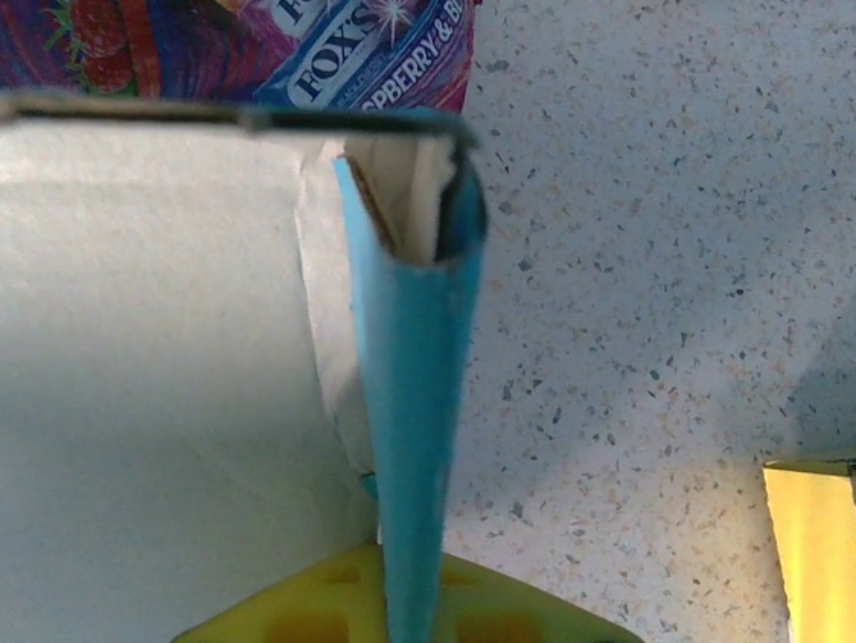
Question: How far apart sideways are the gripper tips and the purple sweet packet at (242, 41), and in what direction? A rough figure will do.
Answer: Left by 3 centimetres

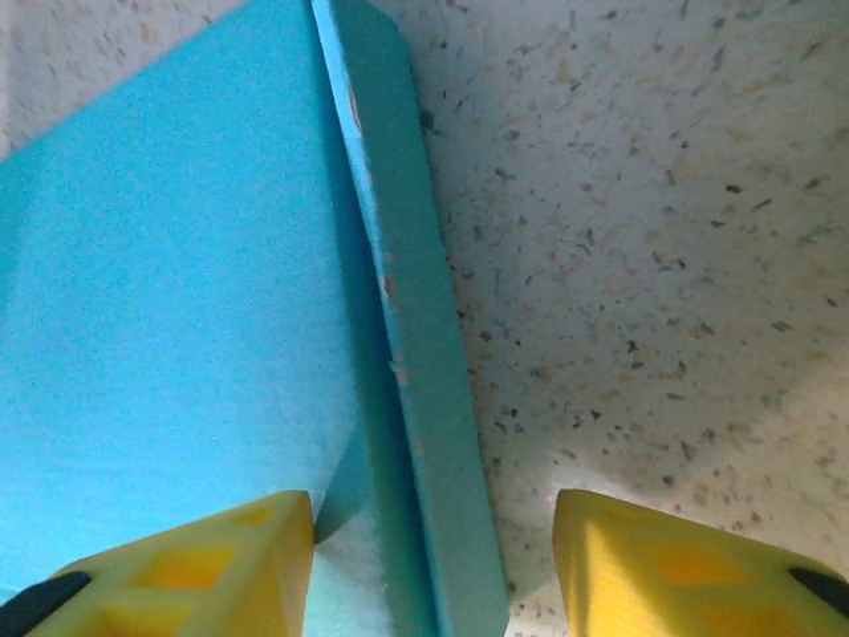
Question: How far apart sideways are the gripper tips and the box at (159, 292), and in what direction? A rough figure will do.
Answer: Left by 6 centimetres

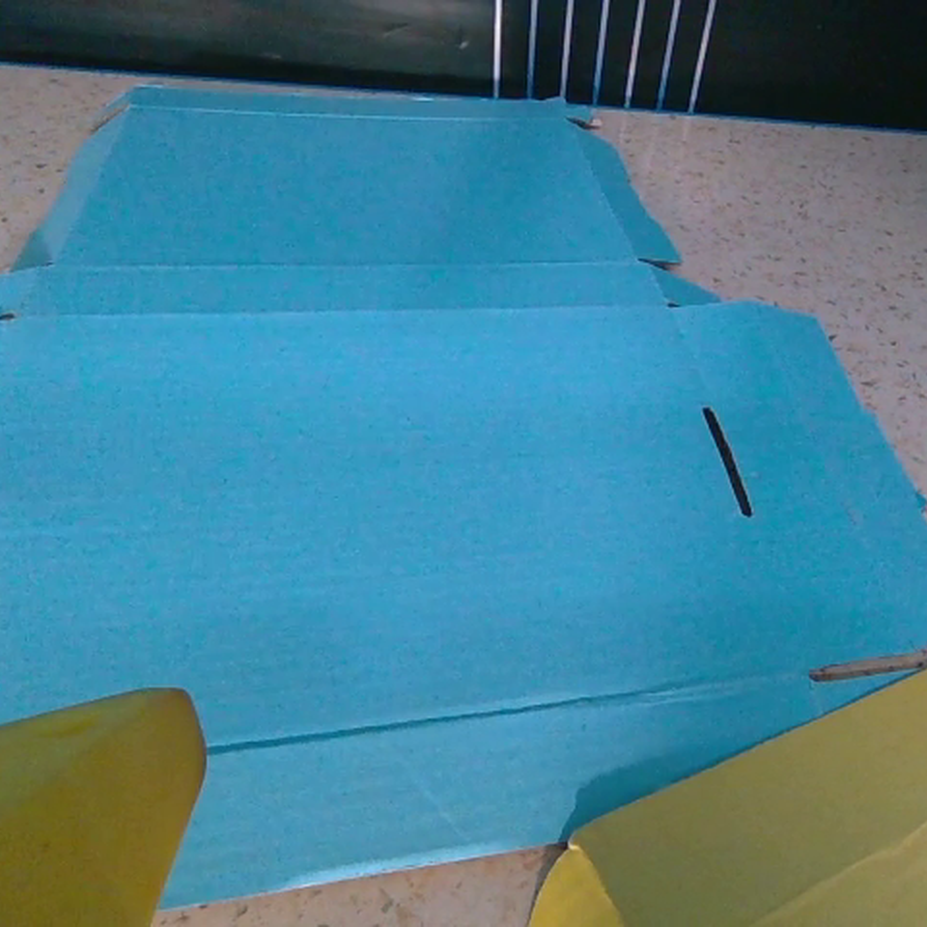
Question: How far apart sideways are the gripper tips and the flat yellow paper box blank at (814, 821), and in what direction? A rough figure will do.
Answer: Right by 5 centimetres

